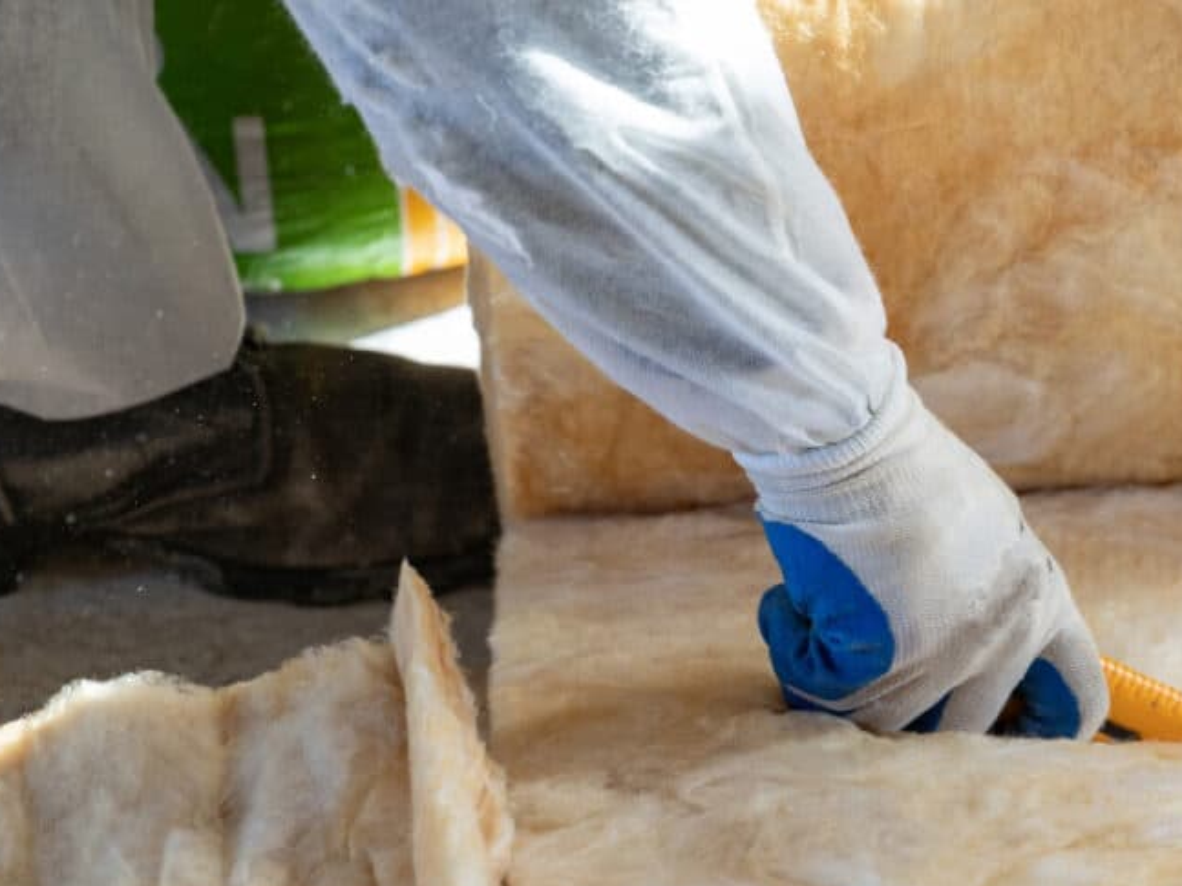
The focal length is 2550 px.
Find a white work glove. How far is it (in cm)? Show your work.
Location: (918, 587)
Opposite edges: (738, 457), (1084, 737)
Span in pixels = √((1084 − 738)² + (737 − 457)²) = 445 px
Physical span ≈ 14.1 cm
Depth = focal length × physical span / span in pixels = 2550 × 14.1 / 445 = 80.8 cm
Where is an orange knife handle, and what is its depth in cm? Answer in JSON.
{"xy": [1170, 713], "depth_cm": 86.9}
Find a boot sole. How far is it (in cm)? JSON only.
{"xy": [15, 552], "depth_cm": 115.7}
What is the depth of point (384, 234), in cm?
135.5
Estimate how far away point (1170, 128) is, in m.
0.936
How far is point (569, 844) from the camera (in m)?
0.750
